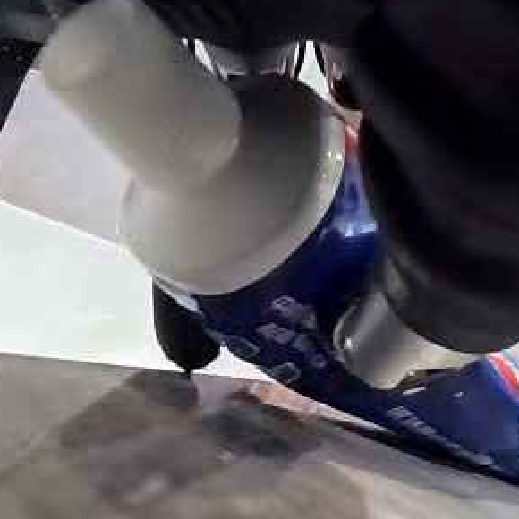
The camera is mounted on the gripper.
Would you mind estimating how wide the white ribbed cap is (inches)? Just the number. 0.7
